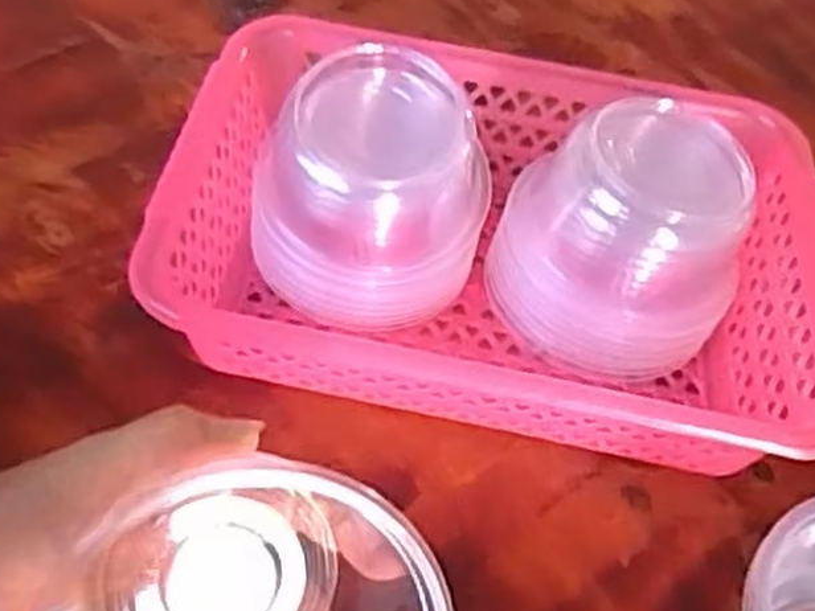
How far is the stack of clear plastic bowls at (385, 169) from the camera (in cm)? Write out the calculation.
Edges: (370, 42), (370, 332)
Real span ≈ 14.1 cm
Apparent span = 332 - 42 = 290 px
Focal length ≈ 990 px
Distance = focal length * real span / apparent span = 990 * 14.1 / 290 = 48.1 cm
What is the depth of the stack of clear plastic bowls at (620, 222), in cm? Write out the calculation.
Edges: (620, 98), (620, 380)
Real span ≈ 13.5 cm
Apparent span = 380 - 98 = 282 px
Distance = focal length * real span / apparent span = 990 * 13.5 / 282 = 47.4 cm
